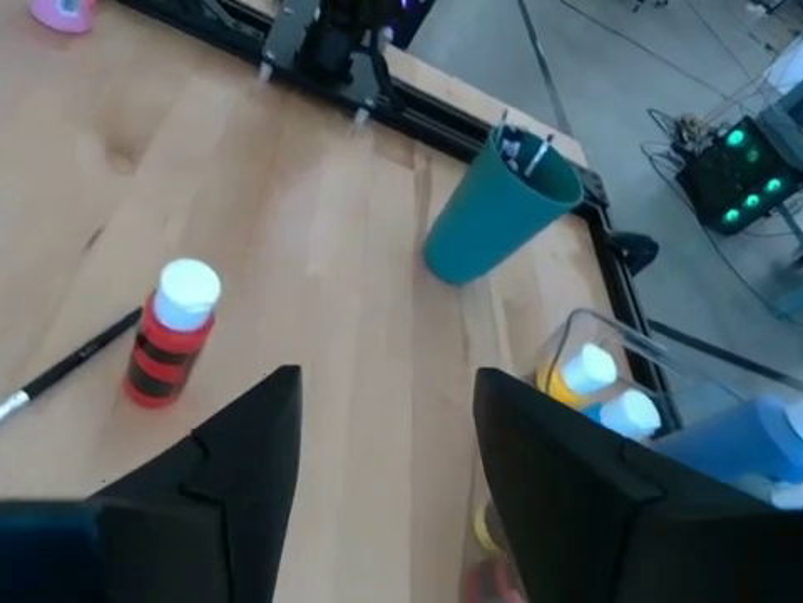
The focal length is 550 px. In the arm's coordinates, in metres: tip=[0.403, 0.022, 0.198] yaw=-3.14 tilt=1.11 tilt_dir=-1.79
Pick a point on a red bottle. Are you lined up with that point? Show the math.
Red bottle: at (176, 315)
Spot straight below the gripper: (188, 599)
Error right in the image ≈ -0.041 m
Error up in the image ≈ 0.095 m
Image right, in the arm's axes = (cos(yaw), sin(yaw)) = (cos(-3.14), sin(-3.14)) = (-1.000, -0.002)
Image up, in the arm's axes = (-sin(yaw), cos(yaw)) = (0.002, -1.000)
Move = error right * image right + error up * image up = -0.041 * (-1.000, -0.002) + 0.095 * (0.002, -1.000) = (0.041, -0.095) m
New position = tip + move = (0.403, 0.022) + (0.041, -0.095) = (0.444, -0.073) m
Length of the move = sqrt(0.041^2 + (-0.095)^2) = 0.103 m
Lined up (within 0.02 m)? 0.103 >= 0.02, so no
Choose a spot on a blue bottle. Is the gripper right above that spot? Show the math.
Blue bottle: at (768, 438)
Spot straight below the gripper: (188, 599)
Error right in the image ≈ 0.282 m
Error up in the image ≈ 0.080 m
Image right, in the arm's axes = (cos(yaw), sin(yaw)) = (cos(-3.14), sin(-3.14)) = (-1.000, -0.002)
Image up, in the arm's axes = (-sin(yaw), cos(yaw)) = (0.002, -1.000)
Move = error right * image right + error up * image up = 0.282 * (-1.000, -0.002) + 0.080 * (0.002, -1.000) = (-0.282, -0.081) m
New position = tip + move = (0.403, 0.022) + (-0.282, -0.081) = (0.121, -0.059) m
Length of the move = sqrt((-0.282)^2 + (-0.081)^2) = 0.293 m
Lined up (within 0.02 m)? 0.293 >= 0.02, so no
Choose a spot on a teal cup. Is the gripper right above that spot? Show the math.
Teal cup: at (504, 206)
Spot straight below the gripper: (188, 599)
Error right in the image ≈ 0.164 m
Error up in the image ≈ 0.255 m
Image right, in the arm's axes = (cos(yaw), sin(yaw)) = (cos(-3.14), sin(-3.14)) = (-1.000, -0.002)
Image up, in the arm's axes = (-sin(yaw), cos(yaw)) = (0.002, -1.000)
Move = error right * image right + error up * image up = 0.164 * (-1.000, -0.002) + 0.255 * (0.002, -1.000) = (-0.163, -0.255) m
New position = tip + move = (0.403, 0.022) + (-0.163, -0.255) = (0.240, -0.233) m
Length of the move = sqrt((-0.163)^2 + (-0.255)^2) = 0.303 m
Lined up (within 0.02 m)? 0.303 >= 0.02, so no
